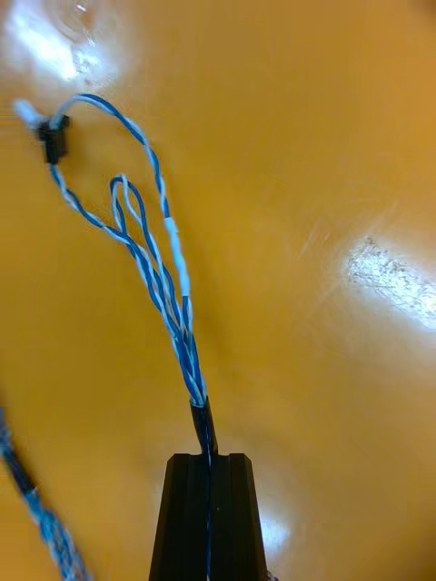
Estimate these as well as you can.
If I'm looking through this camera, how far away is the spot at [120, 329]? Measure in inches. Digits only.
4.8
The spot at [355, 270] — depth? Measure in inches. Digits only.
4.6
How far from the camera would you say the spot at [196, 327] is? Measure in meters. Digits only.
0.121
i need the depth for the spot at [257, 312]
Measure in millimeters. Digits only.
120
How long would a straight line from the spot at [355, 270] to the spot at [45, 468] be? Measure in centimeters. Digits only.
13.4
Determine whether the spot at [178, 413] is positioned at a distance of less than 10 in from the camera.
Yes
